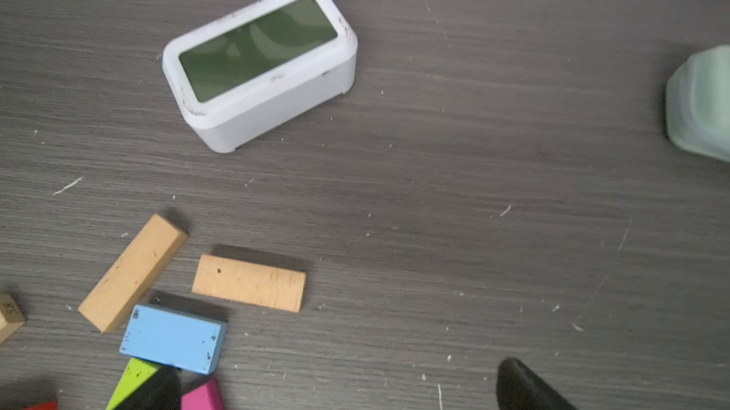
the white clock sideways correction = Left 52 millimetres
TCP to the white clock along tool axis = 181 millimetres
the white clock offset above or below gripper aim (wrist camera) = Up 58 millimetres
